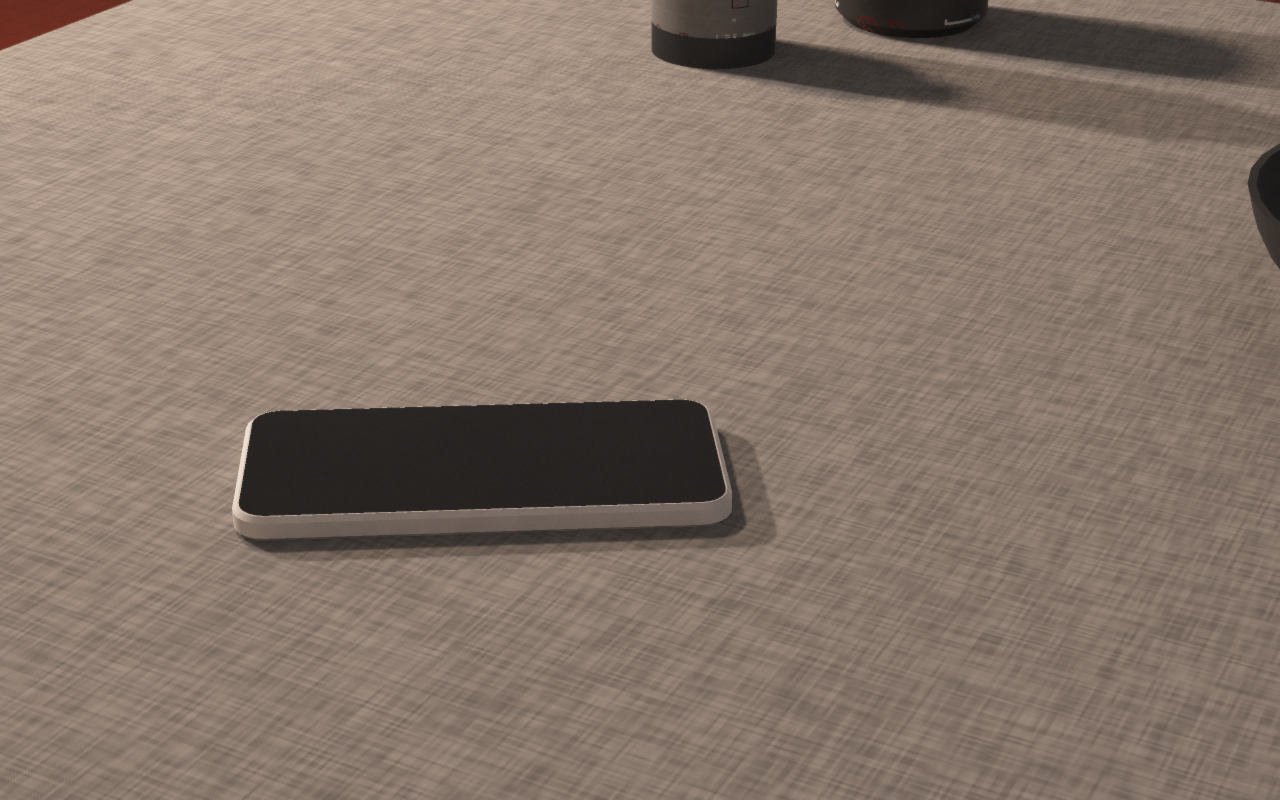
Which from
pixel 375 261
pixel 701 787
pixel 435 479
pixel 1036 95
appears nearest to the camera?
pixel 701 787

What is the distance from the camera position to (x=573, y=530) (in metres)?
0.64

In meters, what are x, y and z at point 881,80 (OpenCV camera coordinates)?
(0.112, -0.149, 1.019)

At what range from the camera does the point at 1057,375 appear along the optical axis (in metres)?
0.74

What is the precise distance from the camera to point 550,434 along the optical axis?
0.68 metres

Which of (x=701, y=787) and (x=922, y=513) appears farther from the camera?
(x=922, y=513)

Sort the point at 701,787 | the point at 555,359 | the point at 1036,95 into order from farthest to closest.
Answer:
the point at 1036,95
the point at 555,359
the point at 701,787

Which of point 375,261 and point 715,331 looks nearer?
point 715,331

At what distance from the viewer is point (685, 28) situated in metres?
1.03

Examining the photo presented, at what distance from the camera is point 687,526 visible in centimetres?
64.4

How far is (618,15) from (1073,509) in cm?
52.6

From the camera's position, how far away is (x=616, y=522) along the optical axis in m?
0.64

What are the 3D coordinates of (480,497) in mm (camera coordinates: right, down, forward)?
(-47, 29, 642)

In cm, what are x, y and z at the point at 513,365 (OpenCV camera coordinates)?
(-4.3, -1.2, 74.2)

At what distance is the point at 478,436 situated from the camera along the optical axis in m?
0.68

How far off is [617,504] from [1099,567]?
5.50 inches

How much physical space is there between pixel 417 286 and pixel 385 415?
0.396 ft

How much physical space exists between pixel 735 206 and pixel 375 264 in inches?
5.93

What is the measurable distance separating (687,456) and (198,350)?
0.619ft

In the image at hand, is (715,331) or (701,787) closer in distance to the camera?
(701,787)

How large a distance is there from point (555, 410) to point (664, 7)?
388mm

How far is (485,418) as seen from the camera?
68.8 cm

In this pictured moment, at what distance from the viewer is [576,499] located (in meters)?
0.64
